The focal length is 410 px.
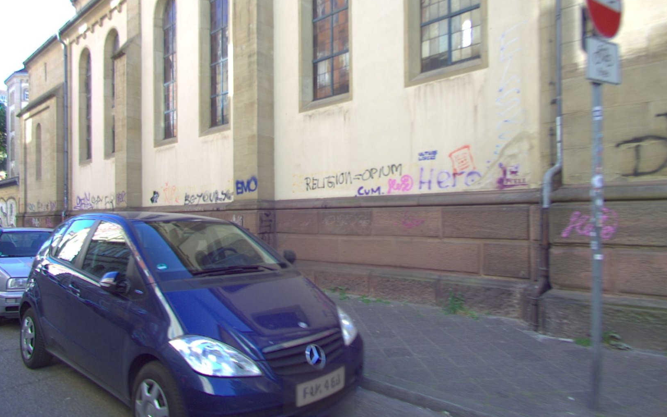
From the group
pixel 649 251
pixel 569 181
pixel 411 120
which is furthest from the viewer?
pixel 411 120

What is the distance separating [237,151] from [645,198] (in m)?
6.90

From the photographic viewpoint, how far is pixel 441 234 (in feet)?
20.8

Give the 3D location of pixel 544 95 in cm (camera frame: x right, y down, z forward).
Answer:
(275, -143, 557)

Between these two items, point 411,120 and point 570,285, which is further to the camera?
point 411,120

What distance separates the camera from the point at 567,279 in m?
4.90

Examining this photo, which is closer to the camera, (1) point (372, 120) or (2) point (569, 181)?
(2) point (569, 181)

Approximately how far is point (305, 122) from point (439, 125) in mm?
2817

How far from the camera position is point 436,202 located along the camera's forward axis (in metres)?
6.40

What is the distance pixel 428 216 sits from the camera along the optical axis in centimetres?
644

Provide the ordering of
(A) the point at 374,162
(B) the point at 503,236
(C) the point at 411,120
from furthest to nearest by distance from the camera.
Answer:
(A) the point at 374,162
(C) the point at 411,120
(B) the point at 503,236

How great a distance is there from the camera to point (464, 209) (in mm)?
6104

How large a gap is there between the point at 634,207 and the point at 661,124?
884 millimetres

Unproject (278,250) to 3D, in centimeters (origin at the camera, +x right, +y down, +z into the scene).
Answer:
(-54, 41, 401)

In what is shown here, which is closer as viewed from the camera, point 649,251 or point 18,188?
point 649,251

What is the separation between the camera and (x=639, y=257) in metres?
4.47

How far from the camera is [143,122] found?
40.5 ft

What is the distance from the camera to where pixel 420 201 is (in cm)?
655

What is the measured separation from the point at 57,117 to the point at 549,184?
58.8 ft

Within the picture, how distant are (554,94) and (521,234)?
180 cm

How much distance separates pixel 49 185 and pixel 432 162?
17014mm

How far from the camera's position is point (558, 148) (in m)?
5.43

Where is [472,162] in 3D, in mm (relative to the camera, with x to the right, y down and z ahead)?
(2033, -655, 6183)
